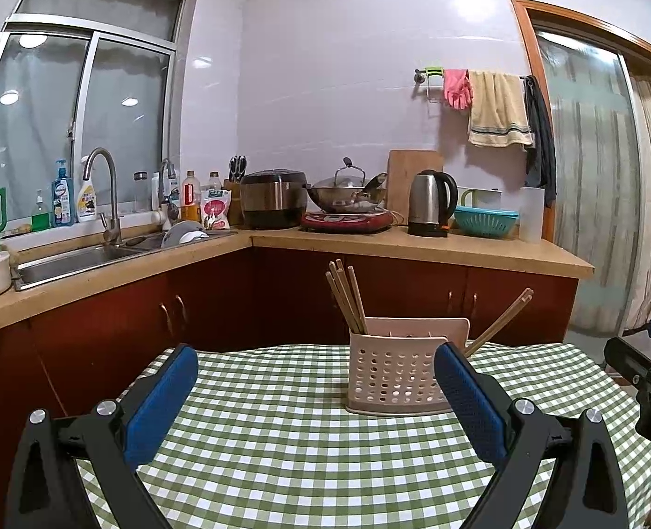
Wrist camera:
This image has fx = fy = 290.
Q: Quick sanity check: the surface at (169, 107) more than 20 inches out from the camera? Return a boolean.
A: True
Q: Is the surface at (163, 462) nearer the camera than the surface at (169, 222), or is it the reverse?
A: The surface at (163, 462).
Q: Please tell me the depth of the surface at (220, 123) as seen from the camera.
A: 58.3 inches.
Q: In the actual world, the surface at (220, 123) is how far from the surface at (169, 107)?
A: 13.2 inches.
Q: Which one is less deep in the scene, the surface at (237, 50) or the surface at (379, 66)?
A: The surface at (379, 66).
